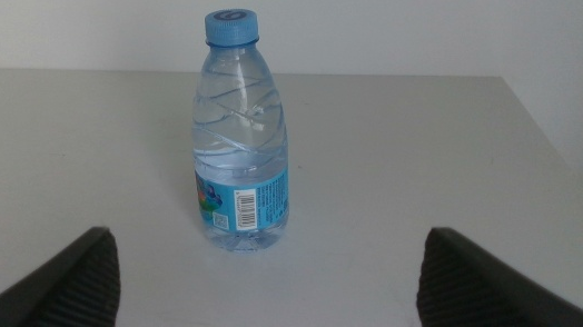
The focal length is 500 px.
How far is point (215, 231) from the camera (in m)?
0.355
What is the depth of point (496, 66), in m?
0.611
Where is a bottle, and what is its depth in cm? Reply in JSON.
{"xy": [238, 115], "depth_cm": 31.4}
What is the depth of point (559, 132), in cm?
64.5
